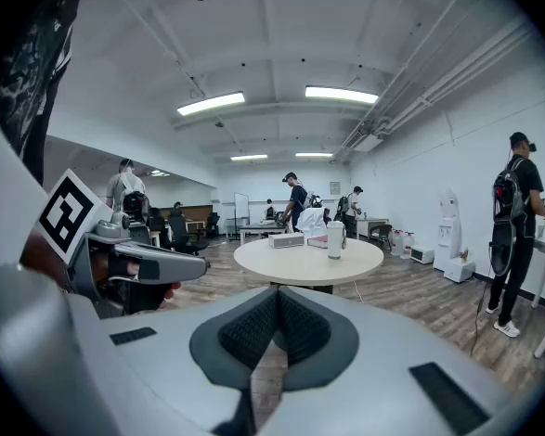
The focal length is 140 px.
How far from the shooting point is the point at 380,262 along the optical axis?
578 mm

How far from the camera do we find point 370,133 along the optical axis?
2.851 meters

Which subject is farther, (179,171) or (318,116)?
(179,171)

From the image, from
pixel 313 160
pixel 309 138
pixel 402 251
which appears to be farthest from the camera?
pixel 313 160

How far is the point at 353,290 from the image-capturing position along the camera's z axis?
5.036 ft

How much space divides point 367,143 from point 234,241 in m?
5.361

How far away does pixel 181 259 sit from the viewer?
0.113 meters

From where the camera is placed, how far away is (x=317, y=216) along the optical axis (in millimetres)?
1771

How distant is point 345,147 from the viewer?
4.435 meters

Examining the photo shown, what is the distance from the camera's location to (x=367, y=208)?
4318 mm

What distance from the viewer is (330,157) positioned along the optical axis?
17.178 feet

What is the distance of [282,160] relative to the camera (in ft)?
18.242

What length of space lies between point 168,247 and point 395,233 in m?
4.840

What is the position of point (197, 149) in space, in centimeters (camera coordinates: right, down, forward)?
(-275.9, -248.1, 450.5)

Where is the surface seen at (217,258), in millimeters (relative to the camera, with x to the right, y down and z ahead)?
(-1307, 961, 3168)

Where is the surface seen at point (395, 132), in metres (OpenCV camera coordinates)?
(3.163, -2.230, 2.527)

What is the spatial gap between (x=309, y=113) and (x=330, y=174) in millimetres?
3248

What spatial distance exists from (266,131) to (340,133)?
238.8cm

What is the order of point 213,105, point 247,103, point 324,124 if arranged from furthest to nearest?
1. point 324,124
2. point 247,103
3. point 213,105

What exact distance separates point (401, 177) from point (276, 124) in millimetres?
3681

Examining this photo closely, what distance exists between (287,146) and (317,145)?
109.4 cm

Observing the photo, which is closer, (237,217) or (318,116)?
(318,116)

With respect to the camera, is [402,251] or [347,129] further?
[347,129]
